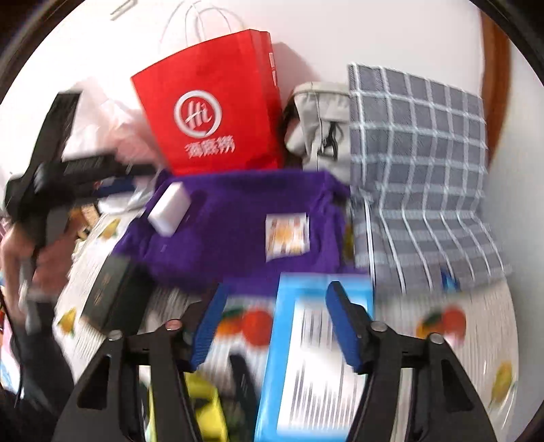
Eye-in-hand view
Query: If the robot turns its camera a little to the right, does the sponge move toward the middle of the view? Answer in JSON.
Result: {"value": "no"}
Query: From the middle of the image, which direction, left or right, should a sideways sweep go so that it reaches the border having never met the sponge? Answer in JSON.
Result: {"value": "right"}
